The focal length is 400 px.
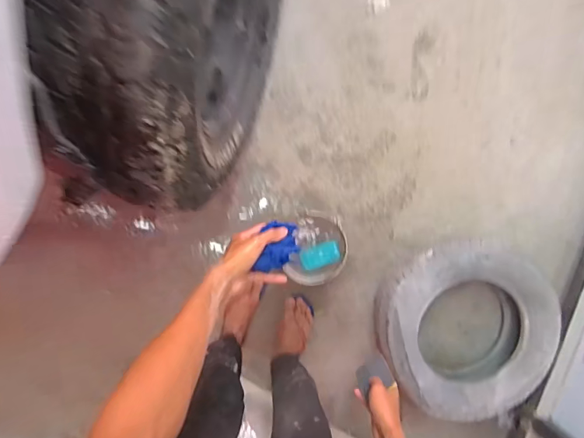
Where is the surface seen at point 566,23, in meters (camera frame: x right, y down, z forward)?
(0.897, -0.632, 1.311)

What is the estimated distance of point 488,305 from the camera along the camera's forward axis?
1310mm

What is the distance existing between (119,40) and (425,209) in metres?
1.040

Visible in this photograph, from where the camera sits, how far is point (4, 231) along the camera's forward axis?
393 millimetres

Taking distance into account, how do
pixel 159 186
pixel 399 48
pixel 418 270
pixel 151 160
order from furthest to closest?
pixel 399 48
pixel 418 270
pixel 159 186
pixel 151 160

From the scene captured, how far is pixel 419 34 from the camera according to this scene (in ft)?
4.275

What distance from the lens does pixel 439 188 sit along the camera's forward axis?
1.312 metres

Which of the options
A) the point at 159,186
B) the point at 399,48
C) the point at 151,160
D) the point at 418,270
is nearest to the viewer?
the point at 151,160

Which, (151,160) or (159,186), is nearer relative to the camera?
(151,160)

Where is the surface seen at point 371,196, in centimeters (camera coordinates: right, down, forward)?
(26.6, -7.0, 132.7)

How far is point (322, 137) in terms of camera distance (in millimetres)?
1322

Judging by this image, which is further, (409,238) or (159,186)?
(409,238)

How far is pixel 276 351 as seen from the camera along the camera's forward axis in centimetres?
133.6

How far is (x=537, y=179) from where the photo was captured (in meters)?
1.372

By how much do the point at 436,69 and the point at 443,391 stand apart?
3.348ft

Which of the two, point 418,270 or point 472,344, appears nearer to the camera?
point 418,270

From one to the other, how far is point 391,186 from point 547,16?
74.2cm

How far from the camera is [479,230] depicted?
1.284 meters

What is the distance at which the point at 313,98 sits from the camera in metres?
1.307

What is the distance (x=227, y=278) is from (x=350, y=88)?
893mm

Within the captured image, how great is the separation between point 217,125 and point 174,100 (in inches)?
17.06

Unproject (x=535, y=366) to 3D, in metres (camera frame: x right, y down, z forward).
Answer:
(0.771, 0.466, 1.180)

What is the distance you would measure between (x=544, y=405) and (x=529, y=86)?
1.067m
